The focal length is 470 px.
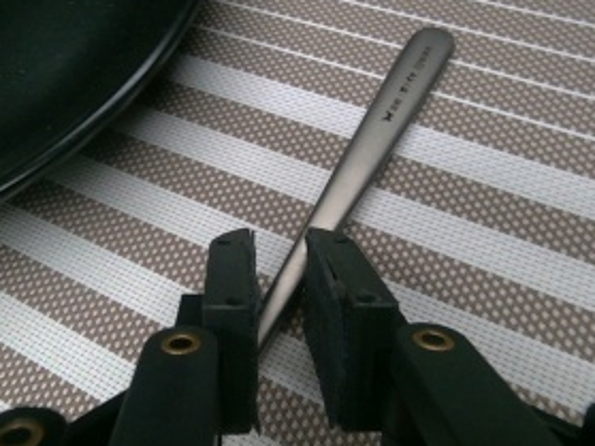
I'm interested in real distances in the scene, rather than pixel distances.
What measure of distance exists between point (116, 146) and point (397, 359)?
10.5 centimetres

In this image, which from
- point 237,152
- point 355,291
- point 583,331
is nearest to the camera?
point 355,291

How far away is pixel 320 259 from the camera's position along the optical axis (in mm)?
84

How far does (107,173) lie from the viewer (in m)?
0.131

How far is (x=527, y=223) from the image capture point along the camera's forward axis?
0.122 metres

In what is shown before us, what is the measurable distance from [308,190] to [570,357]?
2.81 inches

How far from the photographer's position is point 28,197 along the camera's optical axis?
0.421 feet

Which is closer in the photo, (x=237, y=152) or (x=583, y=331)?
(x=583, y=331)

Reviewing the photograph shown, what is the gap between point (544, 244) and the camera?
0.120 m

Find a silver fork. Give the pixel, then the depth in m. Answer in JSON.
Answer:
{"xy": [370, 139], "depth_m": 0.127}

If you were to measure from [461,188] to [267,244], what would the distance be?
52 millimetres

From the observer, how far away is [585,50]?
0.468 ft

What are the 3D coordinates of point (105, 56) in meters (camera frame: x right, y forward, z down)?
(-0.057, 0.132, -0.049)

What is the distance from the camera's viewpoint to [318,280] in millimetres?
84

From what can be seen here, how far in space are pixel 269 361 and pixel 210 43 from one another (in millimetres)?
102

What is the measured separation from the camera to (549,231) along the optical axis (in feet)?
0.398

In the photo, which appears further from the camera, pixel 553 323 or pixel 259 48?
pixel 259 48

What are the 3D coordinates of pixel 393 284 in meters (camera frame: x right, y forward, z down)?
(0.023, 0.117, 0.015)

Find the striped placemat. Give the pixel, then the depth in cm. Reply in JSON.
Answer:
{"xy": [538, 259], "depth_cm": 11.9}
